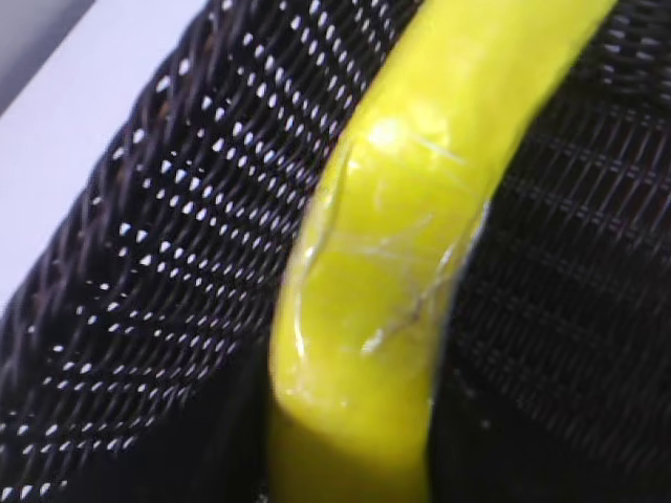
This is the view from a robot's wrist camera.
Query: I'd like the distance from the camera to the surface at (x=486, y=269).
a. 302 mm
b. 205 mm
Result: b
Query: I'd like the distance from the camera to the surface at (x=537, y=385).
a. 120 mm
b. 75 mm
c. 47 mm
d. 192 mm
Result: d
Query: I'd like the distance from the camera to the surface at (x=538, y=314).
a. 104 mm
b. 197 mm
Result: b
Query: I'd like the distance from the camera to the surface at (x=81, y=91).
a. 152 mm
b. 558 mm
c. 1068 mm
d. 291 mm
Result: d
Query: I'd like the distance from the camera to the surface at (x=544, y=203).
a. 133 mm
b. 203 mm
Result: b
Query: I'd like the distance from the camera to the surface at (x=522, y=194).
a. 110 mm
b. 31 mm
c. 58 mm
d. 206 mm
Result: d
